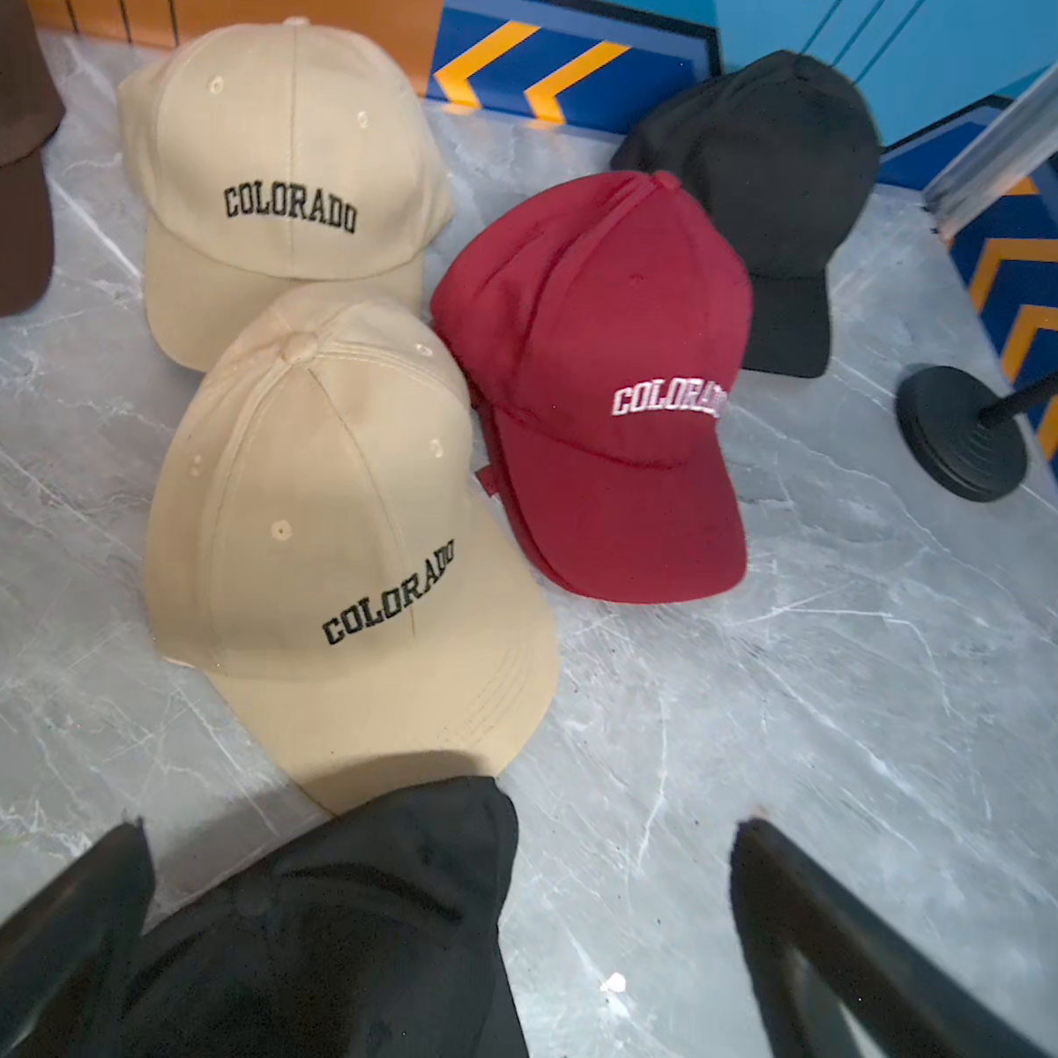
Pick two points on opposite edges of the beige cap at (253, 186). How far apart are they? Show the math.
True size ≈ 18.8 cm
Endpoints: (149, 216), (431, 137)
Size in pixels = √((431 − 149)² + (216 − 137)²) = 293 px
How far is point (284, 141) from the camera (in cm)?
33.2
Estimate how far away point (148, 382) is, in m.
0.352
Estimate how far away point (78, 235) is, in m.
0.376
